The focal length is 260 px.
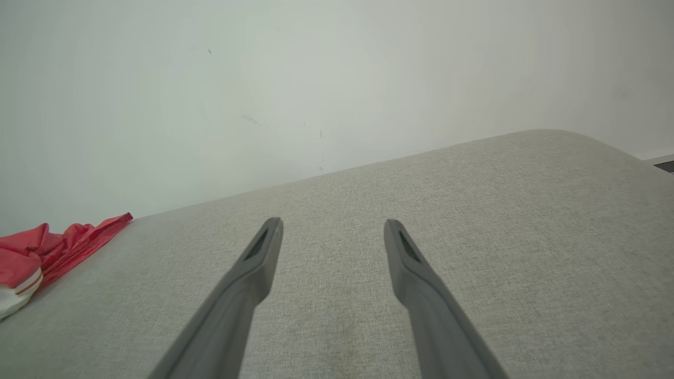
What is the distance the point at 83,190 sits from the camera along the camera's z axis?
0.745 metres

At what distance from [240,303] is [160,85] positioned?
68.4cm

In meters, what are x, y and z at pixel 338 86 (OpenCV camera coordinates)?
(0.008, -0.226, 0.574)

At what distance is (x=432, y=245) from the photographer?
9.11 inches

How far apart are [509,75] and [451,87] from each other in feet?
0.410

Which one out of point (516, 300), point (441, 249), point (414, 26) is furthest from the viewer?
point (414, 26)

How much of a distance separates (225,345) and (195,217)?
402 millimetres

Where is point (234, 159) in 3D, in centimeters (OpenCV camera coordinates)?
(-26.3, -7.5, 67.7)

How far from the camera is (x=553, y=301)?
16.9 centimetres

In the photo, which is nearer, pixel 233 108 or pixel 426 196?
pixel 426 196

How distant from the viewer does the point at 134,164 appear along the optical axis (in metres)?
0.691

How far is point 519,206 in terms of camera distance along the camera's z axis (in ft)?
0.821

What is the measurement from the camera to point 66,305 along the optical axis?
307mm

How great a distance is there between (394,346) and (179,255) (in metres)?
0.287

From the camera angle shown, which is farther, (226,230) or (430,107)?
(430,107)

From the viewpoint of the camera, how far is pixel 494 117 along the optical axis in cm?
60.2

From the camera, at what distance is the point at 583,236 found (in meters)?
0.206

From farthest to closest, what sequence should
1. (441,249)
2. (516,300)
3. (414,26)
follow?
(414,26) → (441,249) → (516,300)

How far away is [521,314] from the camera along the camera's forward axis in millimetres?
167

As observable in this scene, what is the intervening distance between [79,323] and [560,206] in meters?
0.515

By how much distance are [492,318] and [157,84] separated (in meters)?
0.731

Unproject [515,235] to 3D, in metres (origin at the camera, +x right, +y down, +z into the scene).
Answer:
(0.156, 0.041, 0.221)

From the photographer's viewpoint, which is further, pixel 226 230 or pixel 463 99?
pixel 463 99
